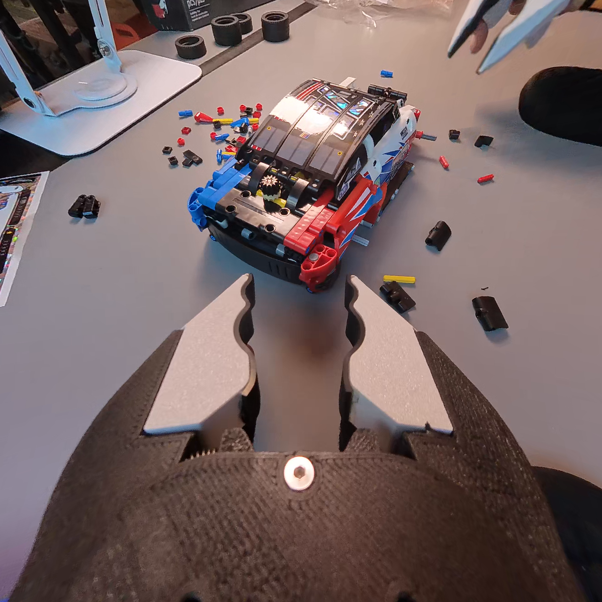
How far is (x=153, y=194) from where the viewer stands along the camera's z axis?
0.245 m

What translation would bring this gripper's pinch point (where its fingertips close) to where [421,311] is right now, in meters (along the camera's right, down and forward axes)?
(0.088, 0.022, 0.031)

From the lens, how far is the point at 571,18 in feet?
1.355

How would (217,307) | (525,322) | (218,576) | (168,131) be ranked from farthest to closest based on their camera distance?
(168,131) > (525,322) > (217,307) > (218,576)

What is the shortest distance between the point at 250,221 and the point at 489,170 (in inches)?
9.83

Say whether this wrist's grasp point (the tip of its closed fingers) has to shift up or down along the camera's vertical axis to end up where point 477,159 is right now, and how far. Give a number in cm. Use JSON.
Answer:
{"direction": "up", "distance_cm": 13.0}

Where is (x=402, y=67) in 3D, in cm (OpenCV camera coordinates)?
(14.1, -32.6, 35.2)

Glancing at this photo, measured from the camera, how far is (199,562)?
4.0 centimetres

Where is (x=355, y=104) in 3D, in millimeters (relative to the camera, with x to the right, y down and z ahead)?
(39, -140, 181)

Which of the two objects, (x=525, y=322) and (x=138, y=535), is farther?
(x=525, y=322)

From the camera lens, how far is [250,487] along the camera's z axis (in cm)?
4.8

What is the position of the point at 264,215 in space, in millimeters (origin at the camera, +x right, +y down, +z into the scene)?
(-24, -56, 164)

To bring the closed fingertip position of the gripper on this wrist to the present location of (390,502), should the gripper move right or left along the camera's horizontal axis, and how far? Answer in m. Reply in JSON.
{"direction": "right", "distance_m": 0.016}

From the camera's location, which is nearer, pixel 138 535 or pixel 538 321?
pixel 138 535

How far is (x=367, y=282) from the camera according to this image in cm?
19.6

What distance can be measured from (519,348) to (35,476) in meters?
0.303

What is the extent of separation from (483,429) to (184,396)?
0.253 ft

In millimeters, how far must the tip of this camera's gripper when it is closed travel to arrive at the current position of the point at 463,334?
121

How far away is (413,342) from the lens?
0.088m

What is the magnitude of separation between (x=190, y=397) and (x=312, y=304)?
0.416ft

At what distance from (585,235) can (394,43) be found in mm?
394

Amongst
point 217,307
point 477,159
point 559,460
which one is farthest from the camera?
point 477,159

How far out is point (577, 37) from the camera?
1.247 ft

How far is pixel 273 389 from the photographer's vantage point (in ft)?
0.526

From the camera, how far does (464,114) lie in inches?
11.67

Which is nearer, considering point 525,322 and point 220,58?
point 525,322

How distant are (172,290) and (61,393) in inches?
3.65
